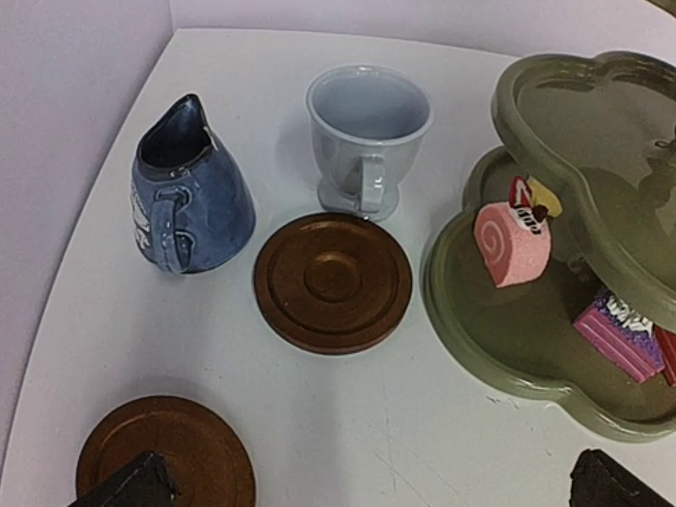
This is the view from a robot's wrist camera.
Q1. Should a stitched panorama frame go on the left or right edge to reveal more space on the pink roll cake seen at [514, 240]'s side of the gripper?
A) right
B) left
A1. A

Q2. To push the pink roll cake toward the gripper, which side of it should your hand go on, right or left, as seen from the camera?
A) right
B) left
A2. A

